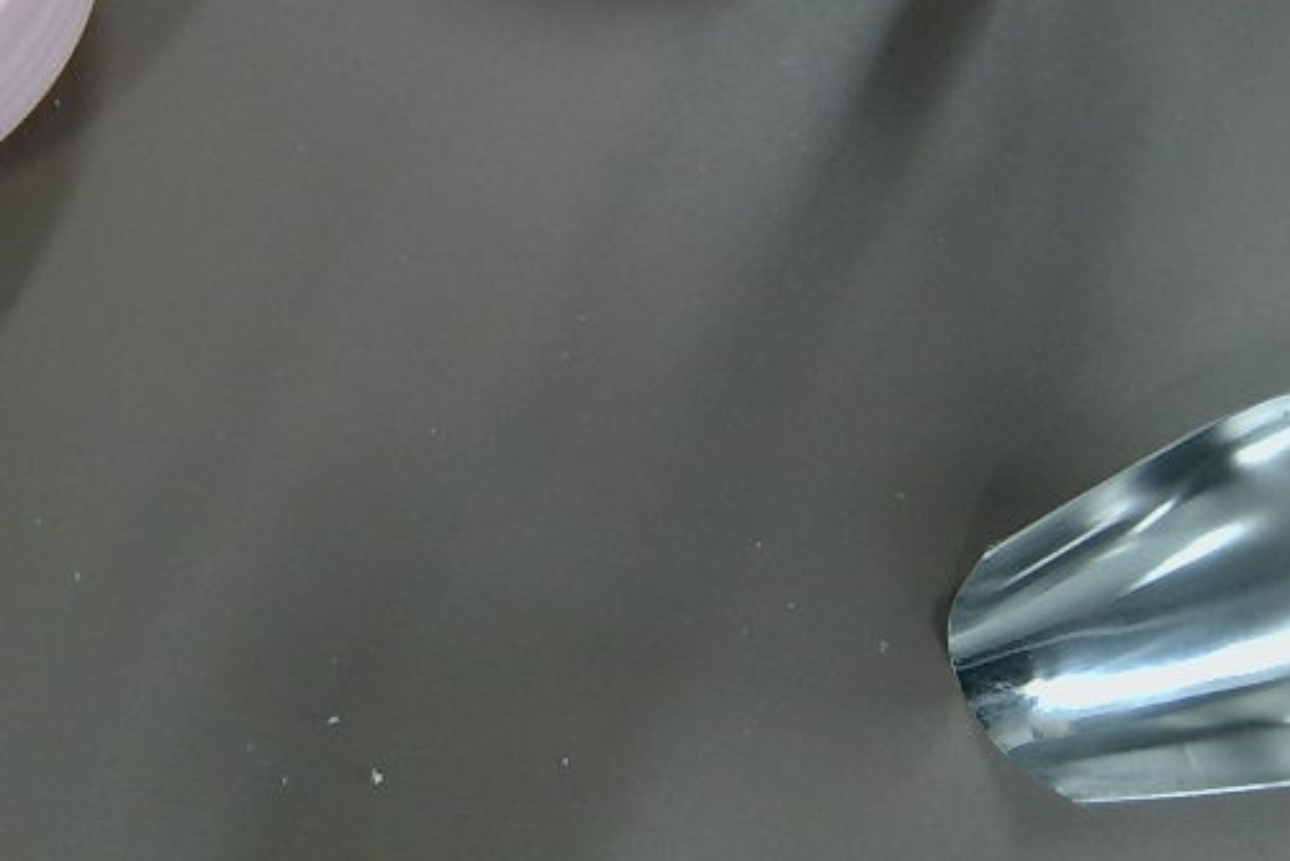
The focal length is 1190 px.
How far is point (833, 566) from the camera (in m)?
0.34
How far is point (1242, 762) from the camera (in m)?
0.31
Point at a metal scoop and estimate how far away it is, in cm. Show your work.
Location: (1219, 623)
Endpoints: (1185, 439), (1218, 789)
Span in pixels = √((1218 - 1185)² + (789 - 439)²) = 352 px
True span ≈ 9.2 cm
Depth = focal length × true span / span in pixels = 1190 × 9.2 / 352 = 31.1 cm
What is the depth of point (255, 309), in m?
0.35
